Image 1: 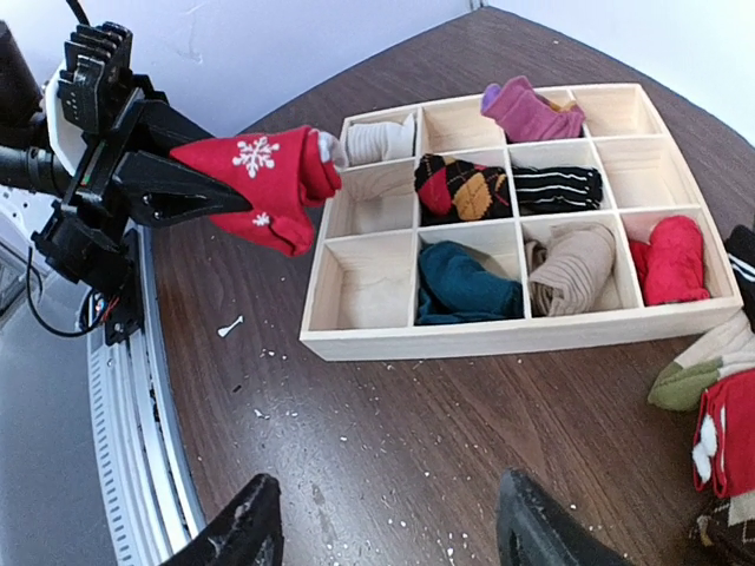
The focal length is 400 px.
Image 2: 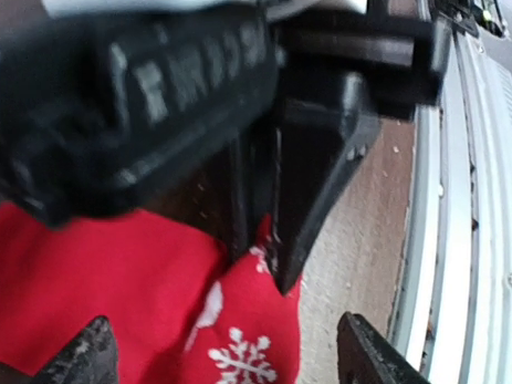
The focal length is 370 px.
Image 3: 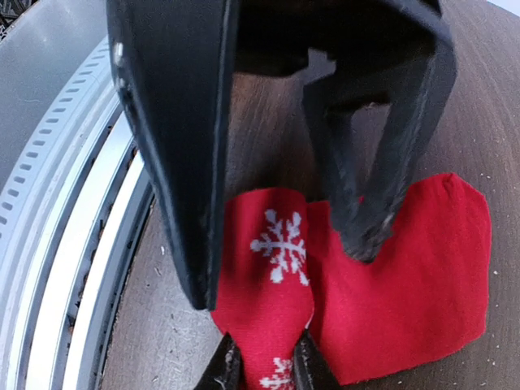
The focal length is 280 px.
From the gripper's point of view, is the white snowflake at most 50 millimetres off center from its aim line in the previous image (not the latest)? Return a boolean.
true
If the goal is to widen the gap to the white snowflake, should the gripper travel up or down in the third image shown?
down
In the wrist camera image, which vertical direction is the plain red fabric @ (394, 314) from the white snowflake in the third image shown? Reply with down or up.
down
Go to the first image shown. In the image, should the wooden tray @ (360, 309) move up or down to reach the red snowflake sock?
up
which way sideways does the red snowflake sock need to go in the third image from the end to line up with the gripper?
right
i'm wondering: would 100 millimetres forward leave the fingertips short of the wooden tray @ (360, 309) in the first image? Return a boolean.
true
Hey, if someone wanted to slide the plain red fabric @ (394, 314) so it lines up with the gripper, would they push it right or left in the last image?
left
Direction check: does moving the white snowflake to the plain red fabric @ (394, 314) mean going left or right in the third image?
right
